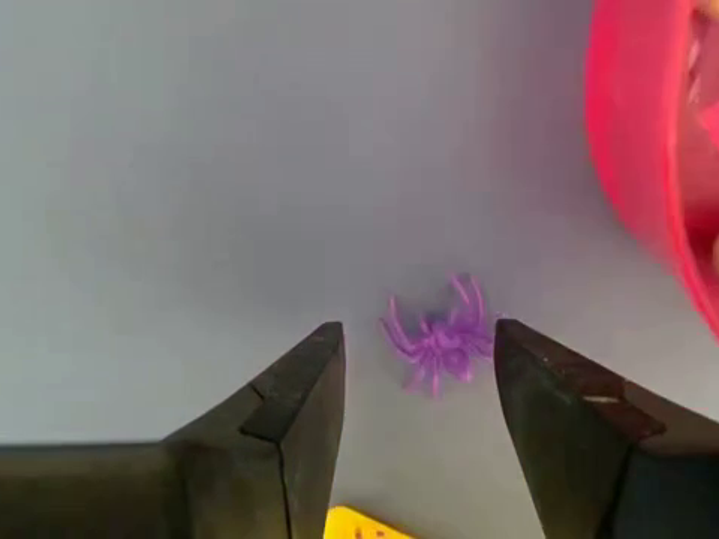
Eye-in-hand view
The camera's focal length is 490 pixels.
Need to know if the point at x=511, y=379 is further from the camera than the point at x=297, y=262. Reply YES or NO.
Answer: NO
For this image, determine the depth of the point at x=41, y=123. Give it in cm. Roughly is fine.
Answer: Maybe 10 cm.
I'd like the distance from the camera to the point at x=72, y=219. Give it in cm. Roughly is fine.
Answer: It's 11 cm away.
Less than 5 cm between the lens and the purple spider at x=441, y=337? Reply YES or NO.
Answer: NO
Depth to the point at x=199, y=238, please. Give it in cm. Roughly is fine.
Answer: 11 cm from the camera.
Work out how far the point at x=228, y=261 is from the camera's viewpoint. Give it in cm. Roughly is fine.
Answer: Depth: 11 cm.
